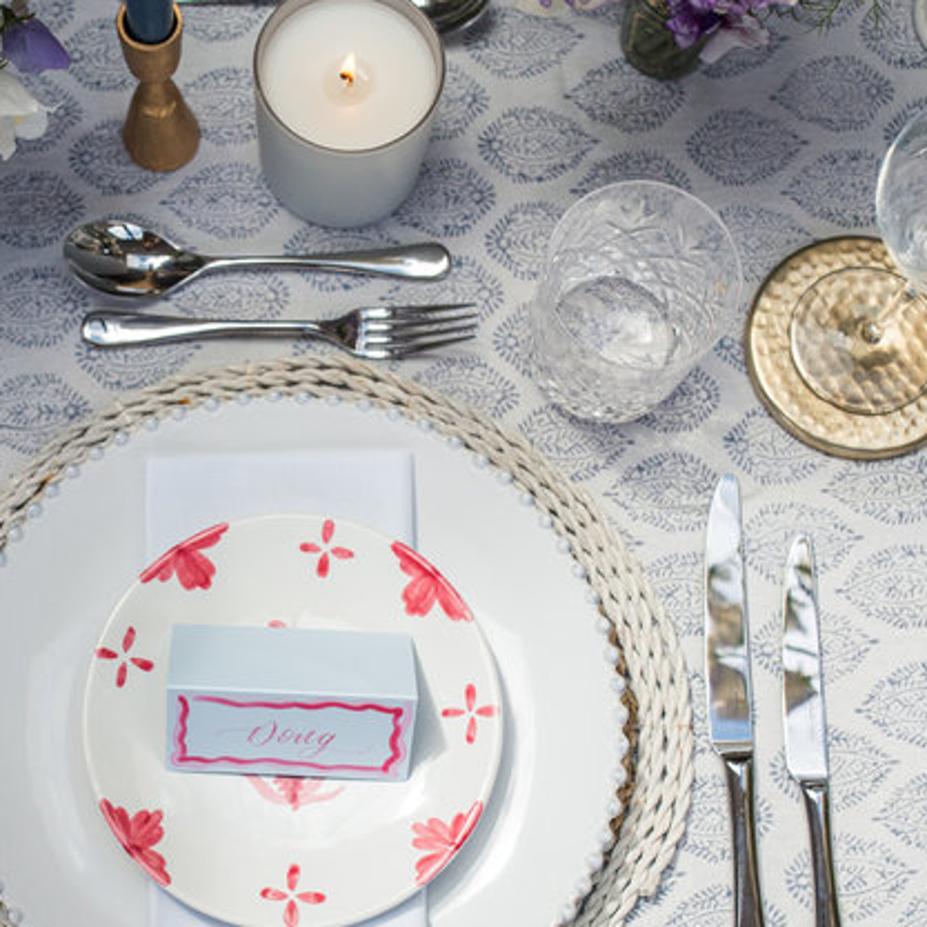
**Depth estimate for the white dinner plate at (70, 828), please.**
approx. 74.4 centimetres

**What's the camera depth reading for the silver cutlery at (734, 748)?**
approx. 74.9 centimetres

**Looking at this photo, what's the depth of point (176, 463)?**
approx. 76.6 centimetres

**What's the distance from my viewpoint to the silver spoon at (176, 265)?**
approx. 80.5 centimetres

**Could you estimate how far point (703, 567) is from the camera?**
approx. 78.2 centimetres

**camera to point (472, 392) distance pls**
approx. 80.3 centimetres

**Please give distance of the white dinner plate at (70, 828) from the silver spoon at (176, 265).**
approx. 25.8 centimetres

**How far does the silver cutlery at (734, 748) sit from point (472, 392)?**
approx. 19.6 centimetres

